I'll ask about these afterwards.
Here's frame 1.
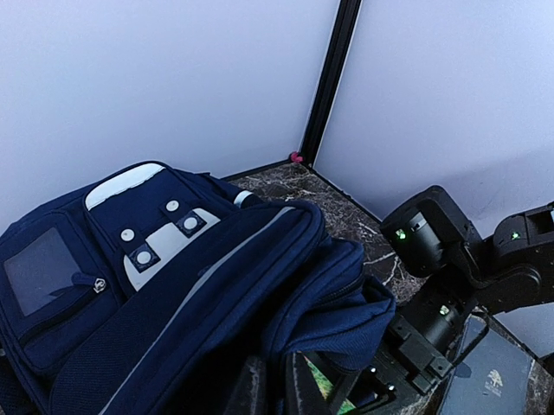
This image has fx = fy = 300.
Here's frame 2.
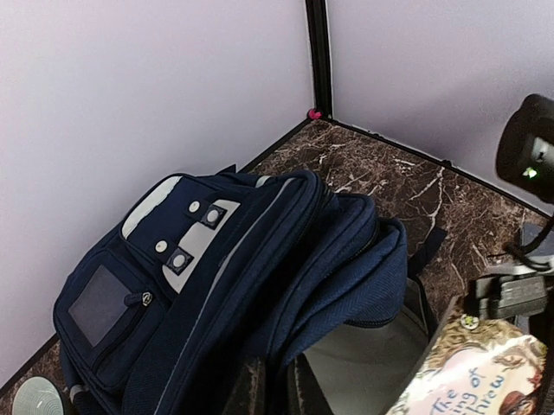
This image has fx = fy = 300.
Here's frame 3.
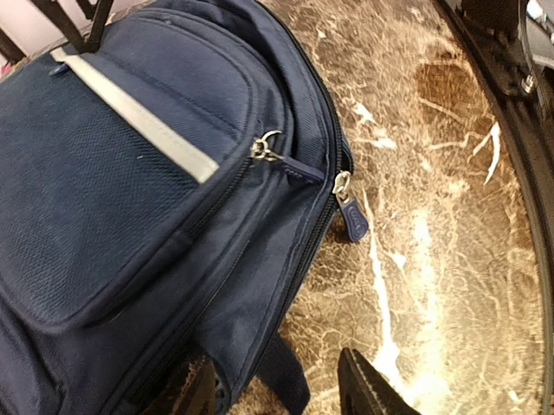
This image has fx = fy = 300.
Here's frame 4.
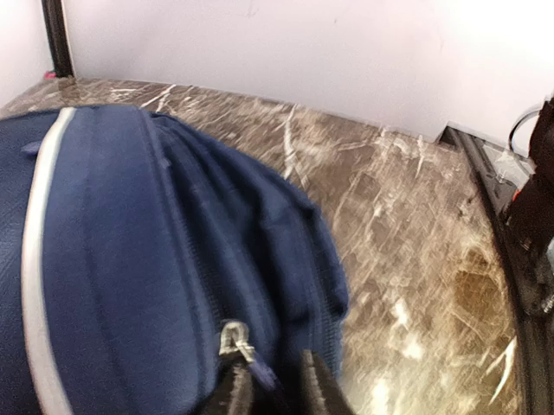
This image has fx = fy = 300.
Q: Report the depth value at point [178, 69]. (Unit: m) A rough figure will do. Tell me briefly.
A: About 0.44 m.
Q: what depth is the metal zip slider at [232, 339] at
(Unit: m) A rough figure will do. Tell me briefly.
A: The camera is 0.10 m from the metal zip slider at [232, 339].
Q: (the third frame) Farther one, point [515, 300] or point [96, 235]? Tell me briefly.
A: I think point [515, 300].
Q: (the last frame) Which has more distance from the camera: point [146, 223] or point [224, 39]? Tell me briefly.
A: Point [224, 39] is further away.
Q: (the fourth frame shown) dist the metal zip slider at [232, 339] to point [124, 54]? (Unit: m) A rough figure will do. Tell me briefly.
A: approx 0.53 m
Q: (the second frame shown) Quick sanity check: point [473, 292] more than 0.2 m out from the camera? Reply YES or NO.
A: NO.
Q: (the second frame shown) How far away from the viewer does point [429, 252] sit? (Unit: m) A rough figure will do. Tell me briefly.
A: Roughly 0.37 m.
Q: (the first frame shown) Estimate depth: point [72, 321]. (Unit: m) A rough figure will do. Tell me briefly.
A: That's 0.21 m.
